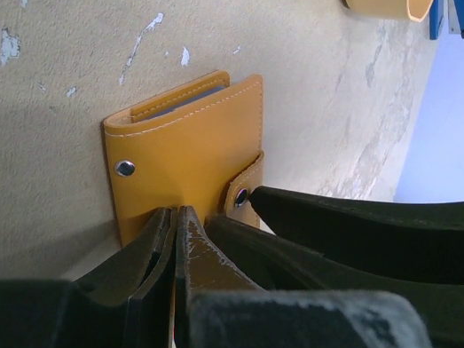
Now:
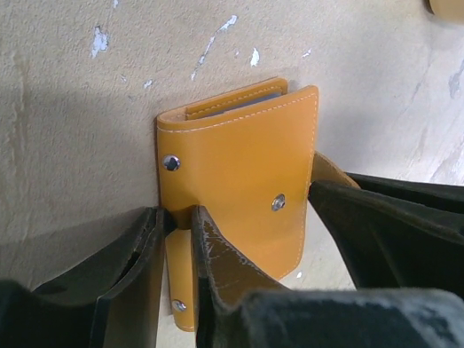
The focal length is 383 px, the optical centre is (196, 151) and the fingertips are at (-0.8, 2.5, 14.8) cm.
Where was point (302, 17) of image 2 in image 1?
[229, 13]
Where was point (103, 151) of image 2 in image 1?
[25, 171]
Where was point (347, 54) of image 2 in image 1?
[275, 49]
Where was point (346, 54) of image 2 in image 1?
[274, 49]
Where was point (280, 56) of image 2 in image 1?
[211, 54]
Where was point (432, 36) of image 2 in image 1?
[348, 29]
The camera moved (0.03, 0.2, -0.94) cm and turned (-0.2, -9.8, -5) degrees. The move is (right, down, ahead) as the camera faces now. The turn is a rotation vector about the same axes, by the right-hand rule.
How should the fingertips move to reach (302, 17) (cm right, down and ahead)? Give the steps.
In image 1: (229, 13)
Lens distortion: small
With the camera's turn undone = (229, 13) rotated by (0.2, 9.8, 5) degrees = (309, 13)
Shift in x = 309 - 302 = 7 px, too small to triangulate
Depth by eye: about 17.2 cm
Right of the camera = (x - centre x) * depth / focal length = (302 - 196) * 17.2 / 383 = 4.8 cm
Down from the camera = (y - centre y) * depth / focal length = (17 - 151) * 17.2 / 383 = -6.0 cm
Offset = (right, down, depth) - fingertips = (4.8, -6.0, 17.2) - (-0.8, 2.5, 14.8) = (5.6, -8.5, 2.4) cm
Between the fingers? no
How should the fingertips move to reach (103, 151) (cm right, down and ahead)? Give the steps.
In image 1: (25, 171)
Lens distortion: small
With the camera's turn undone = (25, 171) rotated by (0.2, 9.8, 5) degrees = (98, 157)
Shift in y = 157 - 151 = 6 px, too small to triangulate
Depth by eye: about 12.8 cm
Right of the camera = (x - centre x) * depth / focal length = (103 - 196) * 12.8 / 383 = -3.1 cm
Down from the camera = (y - centre y) * depth / focal length = (151 - 151) * 12.8 / 383 = 0.0 cm
Offset = (right, down, depth) - fingertips = (-3.1, 0.0, 12.8) - (-0.8, 2.5, 14.8) = (-2.3, -2.5, -2.0) cm
Between the fingers? no
